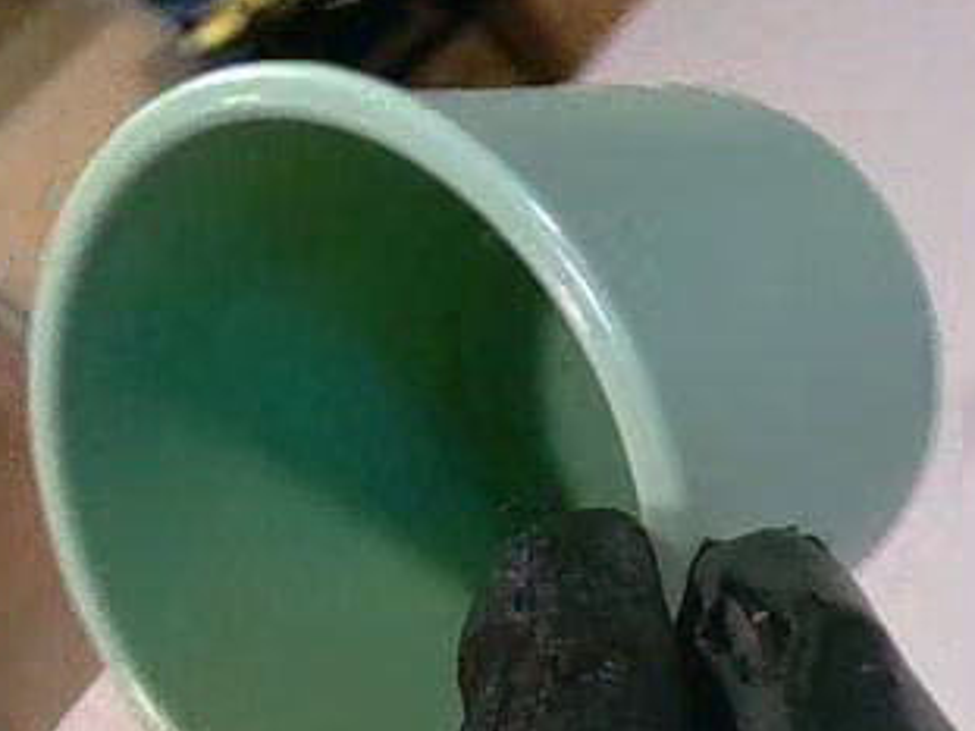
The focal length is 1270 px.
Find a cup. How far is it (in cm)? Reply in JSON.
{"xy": [362, 327], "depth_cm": 15.5}
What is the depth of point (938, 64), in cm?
48.3
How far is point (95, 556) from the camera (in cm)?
13.3
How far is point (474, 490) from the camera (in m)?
0.17
